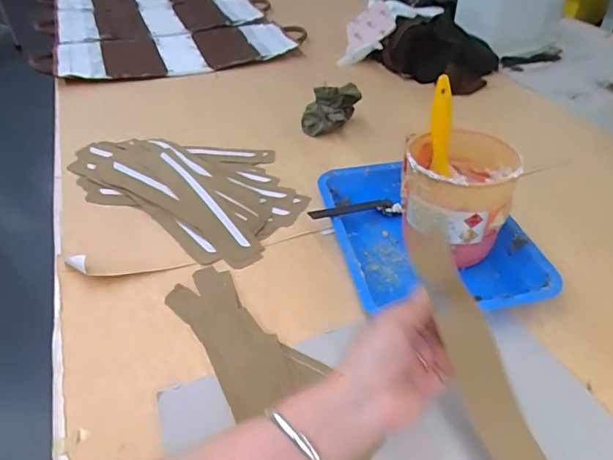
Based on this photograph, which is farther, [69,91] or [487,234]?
[69,91]

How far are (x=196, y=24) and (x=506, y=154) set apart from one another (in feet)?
2.941

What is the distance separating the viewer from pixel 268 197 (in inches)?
26.08

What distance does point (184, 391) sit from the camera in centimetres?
44.3

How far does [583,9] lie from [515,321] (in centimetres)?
246.1

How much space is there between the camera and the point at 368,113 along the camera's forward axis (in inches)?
32.75

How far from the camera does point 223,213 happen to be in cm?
60.2

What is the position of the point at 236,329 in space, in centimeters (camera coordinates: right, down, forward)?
(-7.2, 10.1, 48.3)

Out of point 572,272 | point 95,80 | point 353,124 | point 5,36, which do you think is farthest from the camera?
point 5,36

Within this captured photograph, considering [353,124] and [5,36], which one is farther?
[5,36]

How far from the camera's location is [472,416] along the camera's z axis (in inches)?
14.39

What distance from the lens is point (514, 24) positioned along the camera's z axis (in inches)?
38.28

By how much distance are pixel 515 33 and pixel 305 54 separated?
45.2 centimetres

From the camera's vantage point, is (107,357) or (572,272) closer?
(107,357)

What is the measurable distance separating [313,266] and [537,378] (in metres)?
0.266

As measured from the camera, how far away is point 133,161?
70.4 cm

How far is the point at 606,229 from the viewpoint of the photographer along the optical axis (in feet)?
1.943

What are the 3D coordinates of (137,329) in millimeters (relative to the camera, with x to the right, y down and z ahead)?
(-176, 103, 492)

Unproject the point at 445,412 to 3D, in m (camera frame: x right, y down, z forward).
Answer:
(0.109, 0.143, 0.371)

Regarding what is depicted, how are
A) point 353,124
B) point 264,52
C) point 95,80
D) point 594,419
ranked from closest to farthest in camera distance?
1. point 594,419
2. point 353,124
3. point 95,80
4. point 264,52

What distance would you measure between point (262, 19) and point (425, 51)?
1.629 ft

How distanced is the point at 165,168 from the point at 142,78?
1.203 feet

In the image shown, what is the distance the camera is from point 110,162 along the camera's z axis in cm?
70.7
